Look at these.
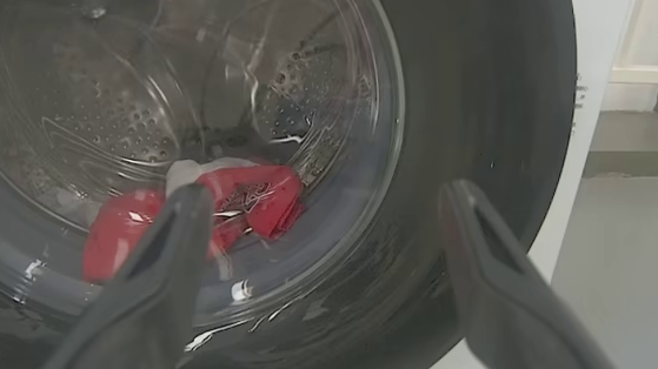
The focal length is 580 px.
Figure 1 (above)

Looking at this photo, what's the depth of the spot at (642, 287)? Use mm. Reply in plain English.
Approximately 1027 millimeters.

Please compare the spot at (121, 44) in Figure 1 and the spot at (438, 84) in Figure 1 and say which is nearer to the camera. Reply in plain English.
The spot at (438, 84) in Figure 1 is in front.

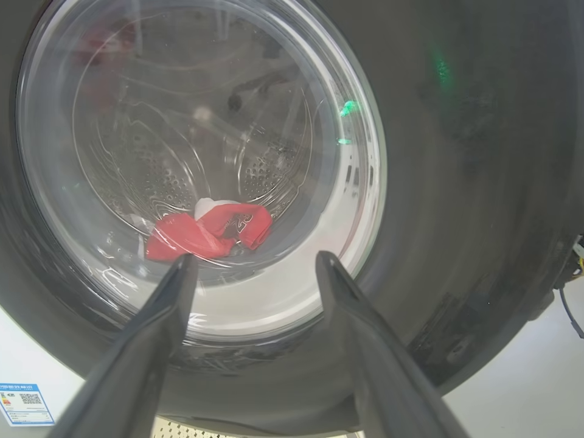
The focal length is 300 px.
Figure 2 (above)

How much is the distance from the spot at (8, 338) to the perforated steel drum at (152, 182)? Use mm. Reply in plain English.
Somewhere around 272 millimeters.

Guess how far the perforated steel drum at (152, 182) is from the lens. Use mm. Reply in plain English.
Its depth is about 373 millimeters.

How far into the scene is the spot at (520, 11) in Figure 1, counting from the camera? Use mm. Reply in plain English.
Close to 295 millimeters.

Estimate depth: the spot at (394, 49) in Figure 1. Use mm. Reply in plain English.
About 334 millimeters from the camera.

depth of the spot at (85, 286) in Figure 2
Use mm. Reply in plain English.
I'd say 303 millimeters.

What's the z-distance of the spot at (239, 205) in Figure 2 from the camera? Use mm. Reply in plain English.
The spot at (239, 205) in Figure 2 sits about 403 millimeters away.

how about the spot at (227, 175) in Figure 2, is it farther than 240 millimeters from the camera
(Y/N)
Y

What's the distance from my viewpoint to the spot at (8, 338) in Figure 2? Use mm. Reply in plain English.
Estimated at 317 millimeters.

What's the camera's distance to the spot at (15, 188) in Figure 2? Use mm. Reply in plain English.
Depth: 252 millimeters.

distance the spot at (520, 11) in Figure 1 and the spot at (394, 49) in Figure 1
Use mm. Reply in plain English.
I'd say 74 millimeters.

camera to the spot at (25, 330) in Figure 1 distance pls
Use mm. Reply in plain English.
The camera is 382 millimeters from the spot at (25, 330) in Figure 1.

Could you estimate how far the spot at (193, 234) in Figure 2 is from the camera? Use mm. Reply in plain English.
396 millimeters.

